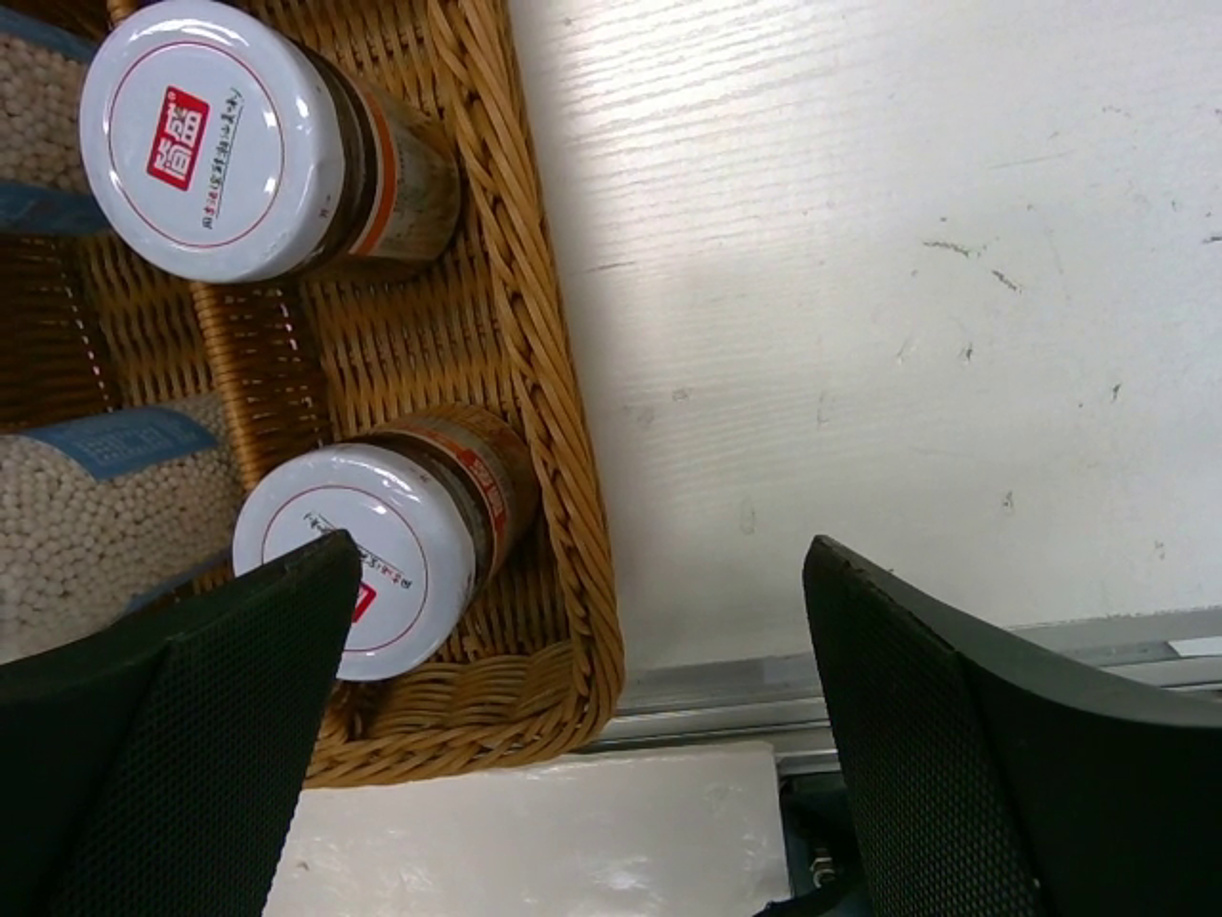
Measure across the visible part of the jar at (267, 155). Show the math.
Actual span ≈ 5.9 cm
Edges: (198, 277), (322, 60)
Apparent span = √((322 - 198)² + (277 - 60)²) = 250 px
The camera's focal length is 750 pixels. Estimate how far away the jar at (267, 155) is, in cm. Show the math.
Depth = focal length · actual span / apparent span = 750 · 5.9 / 250 = 17.7 cm
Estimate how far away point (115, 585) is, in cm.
19.8
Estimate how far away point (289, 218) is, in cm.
17.0
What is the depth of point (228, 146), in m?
0.168
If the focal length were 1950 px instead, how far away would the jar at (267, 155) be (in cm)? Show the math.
Depth = focal length · actual span / apparent span = 1950 · 5.9 / 250 = 46.0 cm
